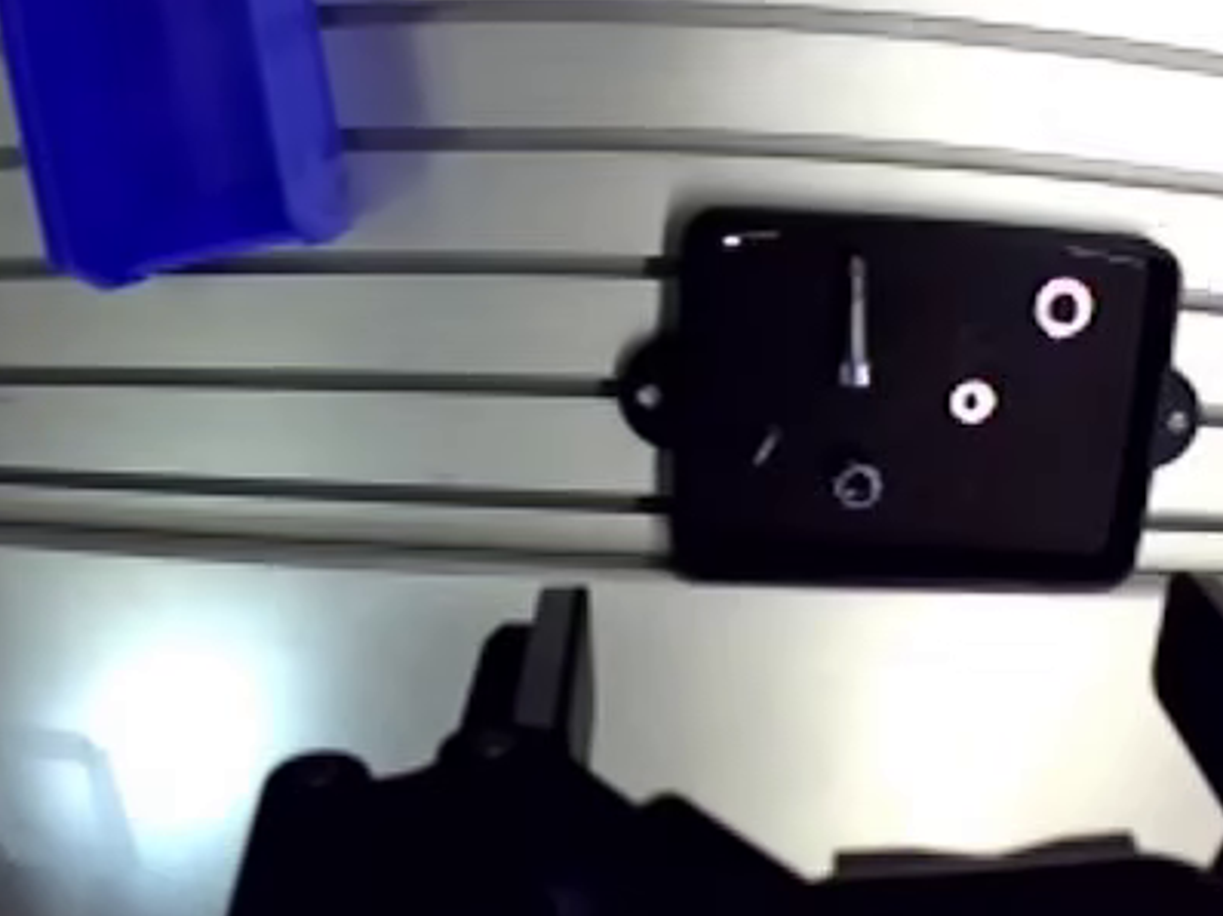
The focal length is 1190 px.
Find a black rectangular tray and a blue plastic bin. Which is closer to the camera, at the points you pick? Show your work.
Black rectangular tray: at (1080, 499), depth ~ 48.3 cm
Blue plastic bin: at (161, 69), depth ~ 42.8 cm
Depths: 42.8 < 48.3
Closer to the camera: blue plastic bin
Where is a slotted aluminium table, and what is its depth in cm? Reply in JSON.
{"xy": [453, 453], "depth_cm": 48.8}
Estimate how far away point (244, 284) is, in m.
0.462
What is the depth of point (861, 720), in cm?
51.7
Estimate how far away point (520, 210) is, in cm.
45.0
